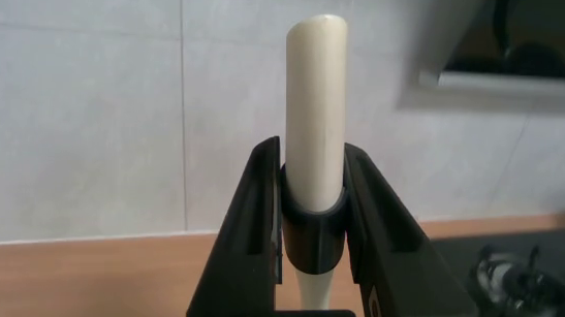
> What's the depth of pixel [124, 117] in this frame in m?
0.605m
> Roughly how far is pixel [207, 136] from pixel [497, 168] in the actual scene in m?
0.782m
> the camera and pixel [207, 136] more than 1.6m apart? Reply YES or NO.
NO
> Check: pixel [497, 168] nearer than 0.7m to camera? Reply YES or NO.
NO
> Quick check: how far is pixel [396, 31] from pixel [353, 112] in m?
0.173m
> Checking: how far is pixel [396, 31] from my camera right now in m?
0.657m
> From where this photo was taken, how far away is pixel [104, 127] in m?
0.606m
